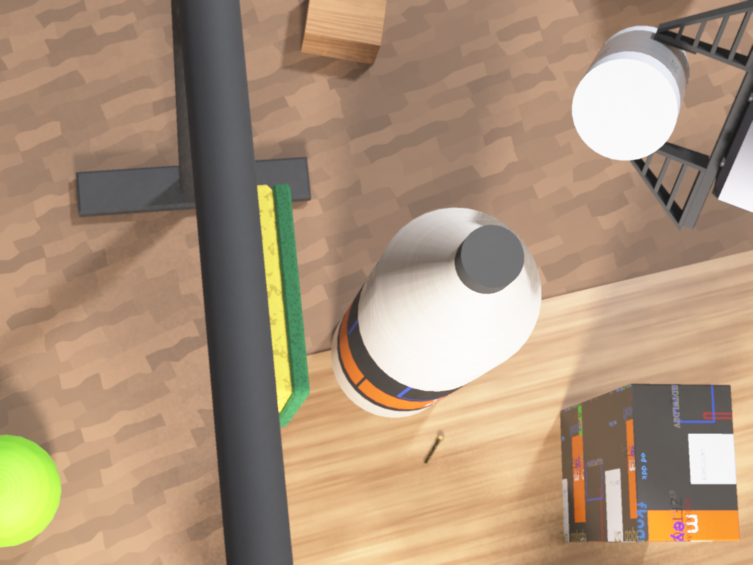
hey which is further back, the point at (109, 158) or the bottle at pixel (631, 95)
point at (109, 158)
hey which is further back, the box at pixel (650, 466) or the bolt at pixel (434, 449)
bolt
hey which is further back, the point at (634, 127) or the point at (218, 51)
point at (634, 127)
